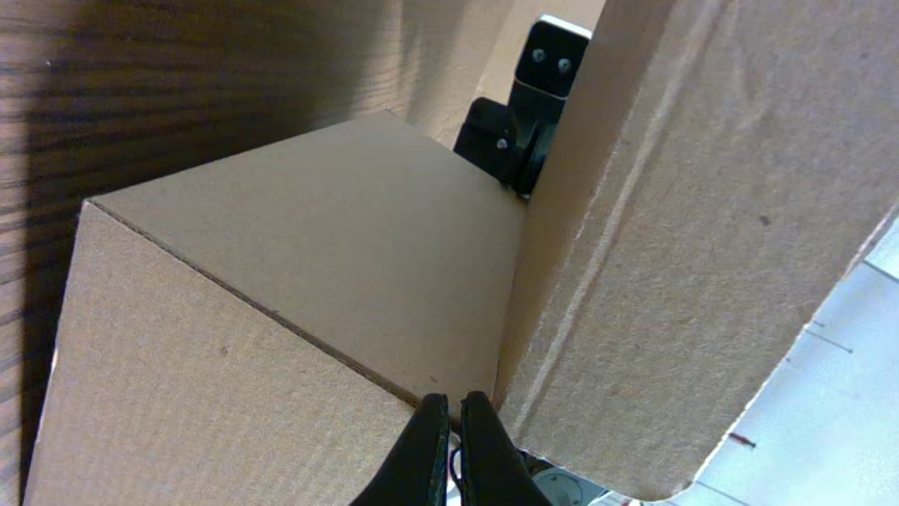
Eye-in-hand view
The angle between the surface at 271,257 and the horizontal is 85 degrees.
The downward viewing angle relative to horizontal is 0 degrees.
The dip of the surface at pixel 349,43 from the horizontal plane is 0 degrees.
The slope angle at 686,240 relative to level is 90 degrees.
